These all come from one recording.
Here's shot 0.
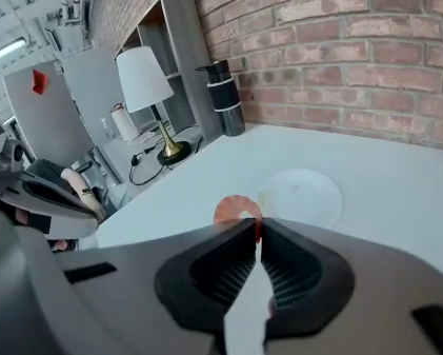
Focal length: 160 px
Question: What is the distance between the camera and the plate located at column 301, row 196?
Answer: 26.7 cm

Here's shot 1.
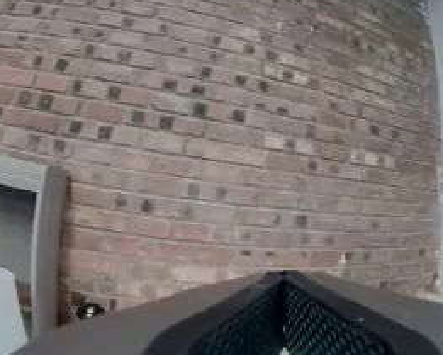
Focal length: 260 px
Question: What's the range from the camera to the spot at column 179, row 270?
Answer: 70.7 cm

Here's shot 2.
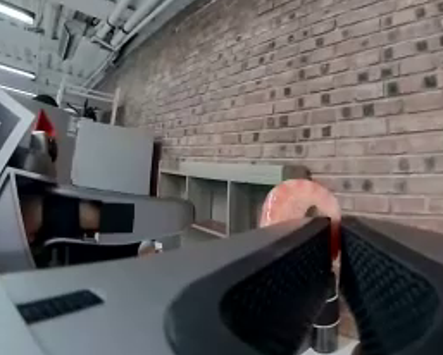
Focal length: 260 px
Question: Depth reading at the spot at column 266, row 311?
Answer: 8.4 cm

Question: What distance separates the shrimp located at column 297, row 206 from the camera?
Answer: 12.3 cm

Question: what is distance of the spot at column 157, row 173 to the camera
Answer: 195.0 cm

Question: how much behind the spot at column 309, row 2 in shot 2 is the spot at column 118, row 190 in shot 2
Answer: 89.0 cm

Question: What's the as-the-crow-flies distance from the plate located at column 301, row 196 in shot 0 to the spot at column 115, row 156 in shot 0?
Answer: 92.7 cm

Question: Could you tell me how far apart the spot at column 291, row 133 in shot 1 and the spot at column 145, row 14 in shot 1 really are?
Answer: 60.0 cm

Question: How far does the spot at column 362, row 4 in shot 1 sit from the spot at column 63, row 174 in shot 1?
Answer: 126.3 cm

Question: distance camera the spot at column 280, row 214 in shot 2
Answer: 12.6 cm

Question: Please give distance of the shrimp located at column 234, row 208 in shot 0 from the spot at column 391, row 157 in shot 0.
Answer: 38.4 cm

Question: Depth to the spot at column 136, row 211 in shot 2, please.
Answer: 19.0 cm

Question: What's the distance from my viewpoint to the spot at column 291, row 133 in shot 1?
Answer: 77.1 cm

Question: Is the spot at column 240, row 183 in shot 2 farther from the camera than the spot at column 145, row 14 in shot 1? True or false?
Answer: true

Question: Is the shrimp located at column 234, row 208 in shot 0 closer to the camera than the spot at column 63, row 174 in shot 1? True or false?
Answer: true

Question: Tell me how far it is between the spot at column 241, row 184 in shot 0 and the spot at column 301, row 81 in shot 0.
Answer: 32.1 cm

